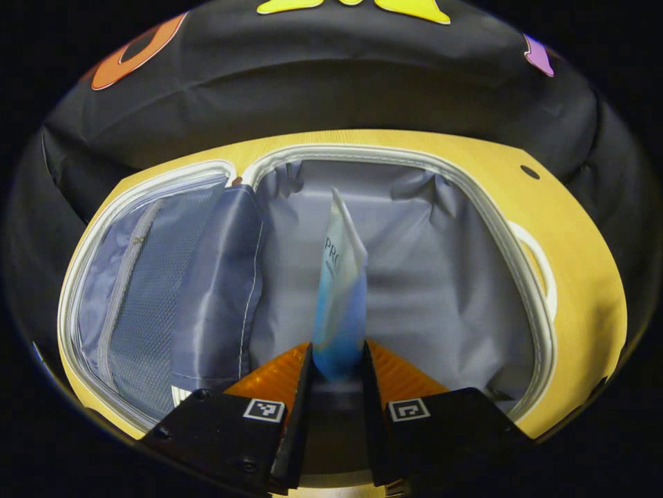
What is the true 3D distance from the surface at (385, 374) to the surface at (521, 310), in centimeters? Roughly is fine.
Around 11 centimeters.
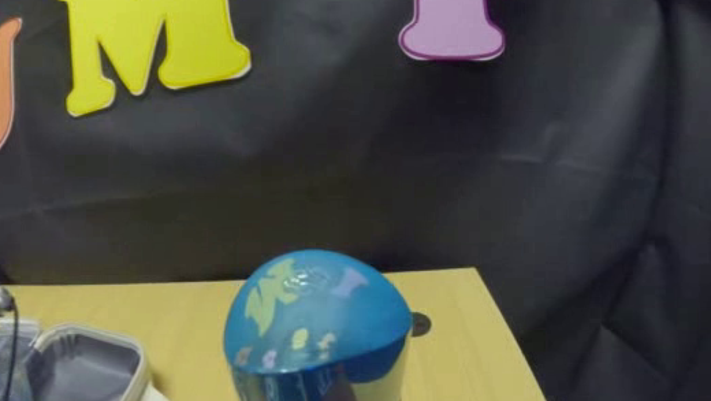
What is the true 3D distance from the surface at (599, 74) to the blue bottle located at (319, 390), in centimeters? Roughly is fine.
Around 76 centimeters.
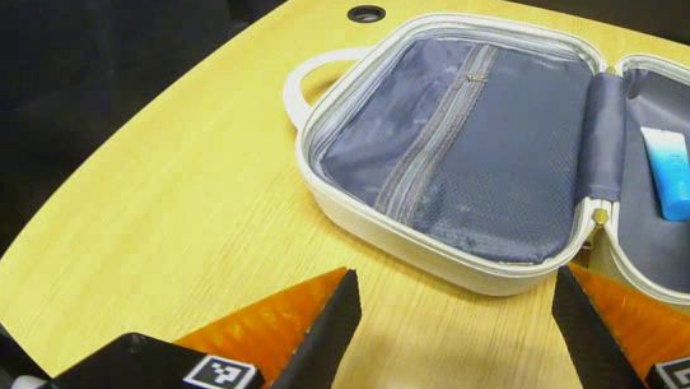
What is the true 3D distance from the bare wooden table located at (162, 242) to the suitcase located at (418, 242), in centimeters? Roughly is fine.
Around 21 centimeters.
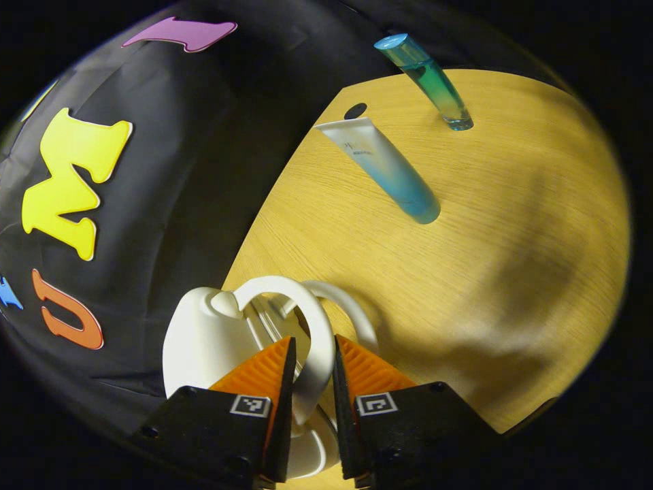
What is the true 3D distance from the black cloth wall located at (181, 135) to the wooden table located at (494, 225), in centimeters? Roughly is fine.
Around 50 centimeters.
